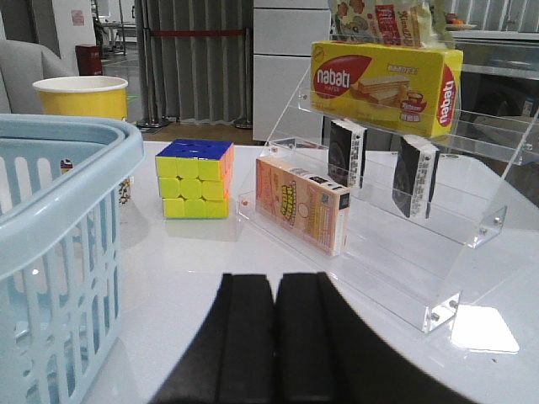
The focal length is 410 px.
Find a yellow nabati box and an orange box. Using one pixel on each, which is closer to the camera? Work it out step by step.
Yellow nabati box: pixel (401, 88), depth ~ 46.5 cm
Orange box: pixel (300, 199), depth ~ 51.2 cm
Depths: 46.5 < 51.2
Answer: yellow nabati box
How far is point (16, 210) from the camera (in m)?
0.181
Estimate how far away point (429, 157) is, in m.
0.402
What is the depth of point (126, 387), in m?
0.321
